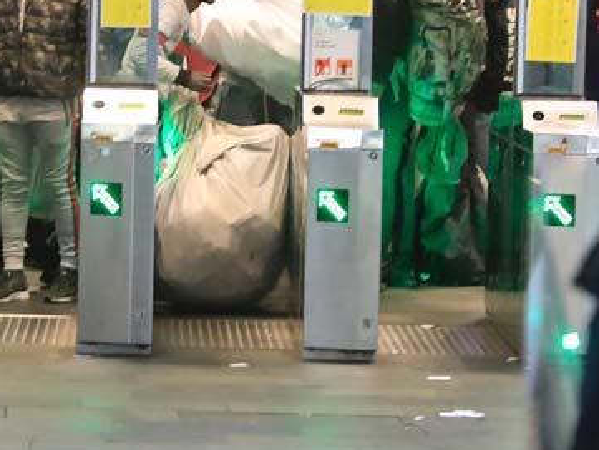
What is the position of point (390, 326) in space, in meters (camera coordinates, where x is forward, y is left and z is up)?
(10.73, -0.42, -0.47)

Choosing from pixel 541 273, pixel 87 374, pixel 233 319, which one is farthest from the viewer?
pixel 233 319

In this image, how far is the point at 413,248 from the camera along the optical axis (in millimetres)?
12115

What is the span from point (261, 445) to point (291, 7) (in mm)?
4470

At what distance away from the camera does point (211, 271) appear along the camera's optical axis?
10648 millimetres

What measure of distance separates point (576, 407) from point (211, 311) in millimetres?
8271

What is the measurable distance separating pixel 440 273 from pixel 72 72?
251 centimetres

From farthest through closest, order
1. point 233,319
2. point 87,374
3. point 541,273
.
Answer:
point 233,319 > point 87,374 > point 541,273

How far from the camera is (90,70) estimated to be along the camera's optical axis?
9.66 meters

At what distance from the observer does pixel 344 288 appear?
963 centimetres

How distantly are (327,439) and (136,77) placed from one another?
237 cm

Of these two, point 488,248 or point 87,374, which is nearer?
point 87,374

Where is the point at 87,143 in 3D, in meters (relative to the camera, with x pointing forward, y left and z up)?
(9.52, 0.88, 0.34)

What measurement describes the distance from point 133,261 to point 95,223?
230 millimetres

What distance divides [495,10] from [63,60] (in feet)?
7.90

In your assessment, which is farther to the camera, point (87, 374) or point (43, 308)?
point (43, 308)

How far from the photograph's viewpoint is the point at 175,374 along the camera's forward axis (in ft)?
30.1

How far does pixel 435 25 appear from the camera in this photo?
1124 centimetres

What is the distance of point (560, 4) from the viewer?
32.1ft

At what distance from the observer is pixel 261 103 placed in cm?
1241

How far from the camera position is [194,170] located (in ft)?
34.9

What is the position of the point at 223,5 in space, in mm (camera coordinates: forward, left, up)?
(11655, 386, 1109)
